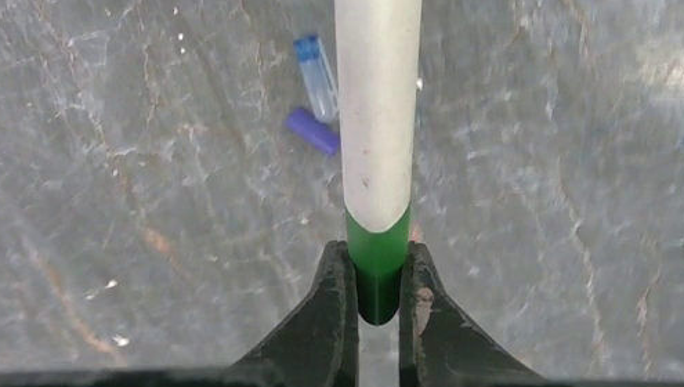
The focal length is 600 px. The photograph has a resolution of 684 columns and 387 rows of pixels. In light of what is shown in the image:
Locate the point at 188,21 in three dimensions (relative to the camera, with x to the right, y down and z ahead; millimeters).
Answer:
(-81, -92, 322)

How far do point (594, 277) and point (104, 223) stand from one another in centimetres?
30.1

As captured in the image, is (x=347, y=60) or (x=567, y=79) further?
(x=567, y=79)

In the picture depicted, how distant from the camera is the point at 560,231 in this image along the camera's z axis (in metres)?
0.302

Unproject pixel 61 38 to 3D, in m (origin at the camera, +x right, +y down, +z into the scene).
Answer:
(-0.160, -0.089, 0.352)

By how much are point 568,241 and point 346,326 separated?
0.787 feet

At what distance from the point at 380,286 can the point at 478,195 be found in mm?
204

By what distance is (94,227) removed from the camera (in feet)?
1.320

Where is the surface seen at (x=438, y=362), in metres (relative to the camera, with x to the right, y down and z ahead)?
(0.013, 0.022, 0.077)

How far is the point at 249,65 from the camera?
12.63 inches

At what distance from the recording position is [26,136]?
1.278 feet

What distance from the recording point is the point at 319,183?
33.6 cm

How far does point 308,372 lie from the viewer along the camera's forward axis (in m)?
0.074

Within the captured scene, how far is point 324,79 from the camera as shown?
12.03 inches

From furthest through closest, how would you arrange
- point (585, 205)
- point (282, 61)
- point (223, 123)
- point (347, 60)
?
point (223, 123) > point (282, 61) > point (585, 205) > point (347, 60)

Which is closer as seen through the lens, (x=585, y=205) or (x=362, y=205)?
(x=362, y=205)

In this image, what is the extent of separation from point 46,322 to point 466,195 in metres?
0.328

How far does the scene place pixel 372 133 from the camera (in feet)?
0.312

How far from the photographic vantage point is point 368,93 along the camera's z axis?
9.0 cm

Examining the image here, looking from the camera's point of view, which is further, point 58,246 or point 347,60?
point 58,246

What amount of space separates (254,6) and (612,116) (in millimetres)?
185

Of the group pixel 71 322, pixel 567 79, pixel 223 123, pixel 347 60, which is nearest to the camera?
pixel 347 60
